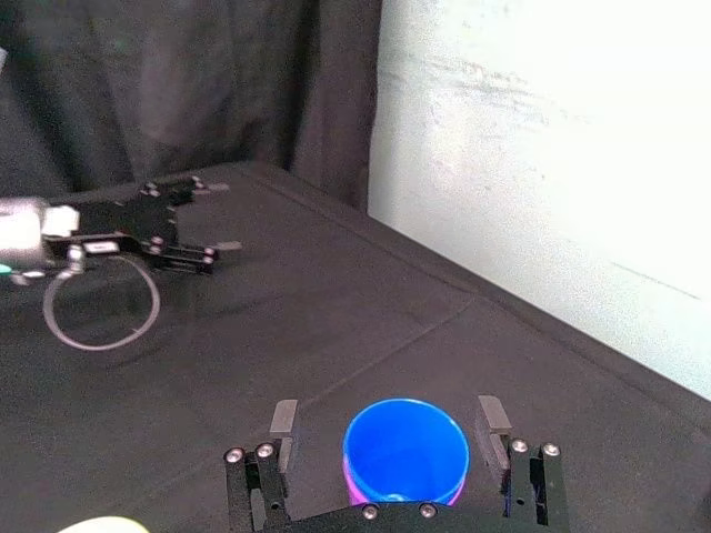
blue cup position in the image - 402,449
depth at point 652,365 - 65.8 centimeters
